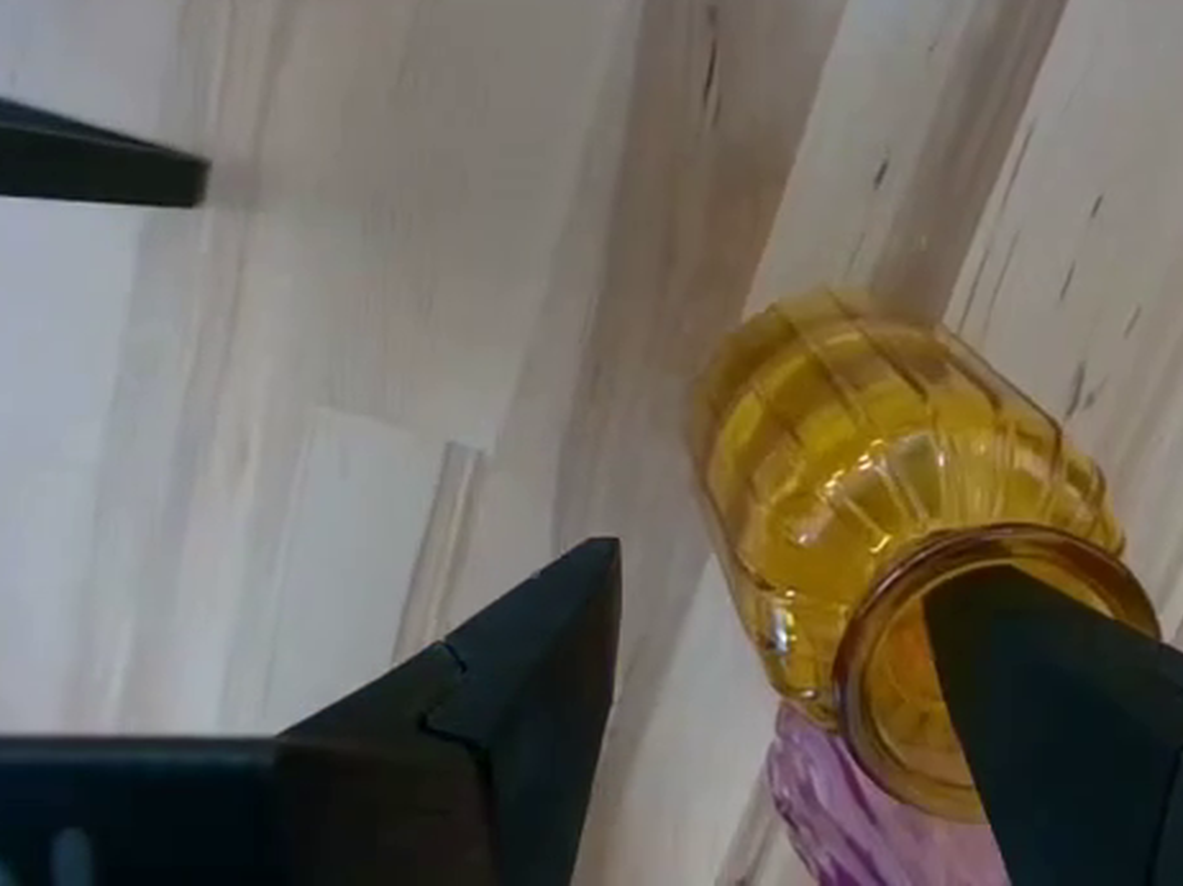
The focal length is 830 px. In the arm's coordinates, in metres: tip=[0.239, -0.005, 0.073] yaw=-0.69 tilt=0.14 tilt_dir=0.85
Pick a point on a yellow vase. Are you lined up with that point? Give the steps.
Yellow vase: at (894, 477)
Going straight down, the gripper lands at: (786, 576)
Offset right in the image: about 0.013 m
Offset up in the image: about 0.014 m
Image right, in the arm's axes = (cos(yaw), sin(yaw)) = (cos(-0.69), sin(-0.69)) = (0.771, -0.637)
Image up, in the arm's axes = (-sin(yaw), cos(yaw)) = (0.637, 0.771)
Move = offset right * image right + offset up * image up = 0.013 * (0.771, -0.637) + 0.014 * (0.637, 0.771) = (0.019, 0.003) m
Goal = tip + move = (0.239, -0.005) + (0.019, 0.003) = (0.258, -0.002) m
Length of the move = sqrt(0.019^2 + 0.003^2) = 0.019 m
Lined up (within 0.02 m)? 0.019 < 0.02, so yes
